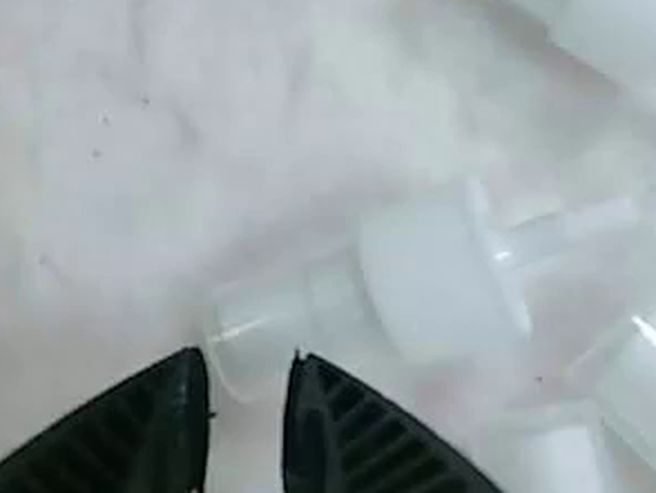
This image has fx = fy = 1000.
Query: How far do you reckon the surface at 257,275 is from the surface at 277,41 in cm? Reply in plain English.
Result: The distance is about 3.8 centimeters.
Query: What is the depth value of the surface at 650,179 in cm? Reply in plain English.
Result: Somewhere near 15.5 centimeters.
Query: please estimate depth for the surface at 579,371
(Unit: cm) Reply in plain English.
Result: About 14.9 centimeters.
Query: distance the surface at 565,273 and the surface at 650,179
(Unit: cm) Reply in plain English.
Result: Roughly 1.9 centimeters.
Query: what is distance of the surface at 565,273 to the camera
(Unit: cm) Reply in plain English.
Result: I'd say 15.2 centimeters.
Query: Say the depth of the surface at 592,128. (Unit: cm) Reply in plain English.
Result: Depth: 15.7 centimeters.
Query: Judge whether the surface at 257,275 lies more than 20 centimeters away from the camera.
Result: no
Query: Could you work out the distance between the surface at 579,371 and the surface at 592,128 in cm? Reply in plain English.
Result: 3.7 centimeters or so.
